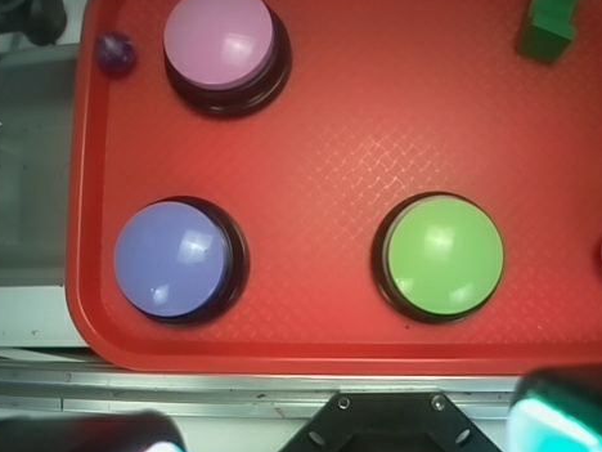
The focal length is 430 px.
the red plastic tray vs the green button nearer: green button
the green button width, estimated (m): 0.073
estimated 3D distance, the red plastic tray at 412,97 to the green button at 443,245 (m): 0.114
